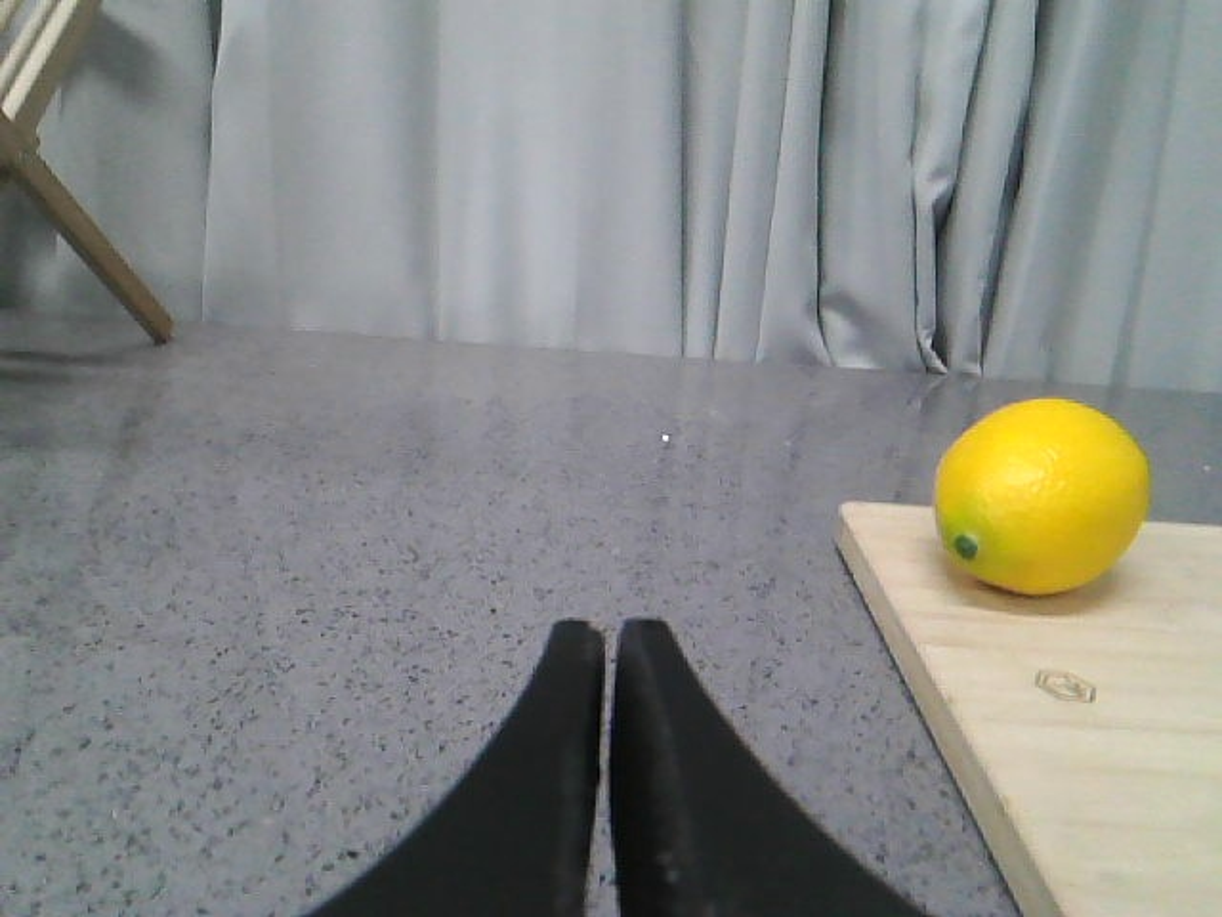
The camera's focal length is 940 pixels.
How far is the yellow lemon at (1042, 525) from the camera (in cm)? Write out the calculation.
Real size ≈ 7.3 cm
Opposite edges: (1042, 398), (1042, 595)
Size in pixels = 595 - 398 = 197 px
Distance = focal length × real size / size in pixels = 940 × 7.3 / 197 = 34.8 cm
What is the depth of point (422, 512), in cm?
42.8
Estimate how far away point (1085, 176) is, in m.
0.700
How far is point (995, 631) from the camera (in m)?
0.320
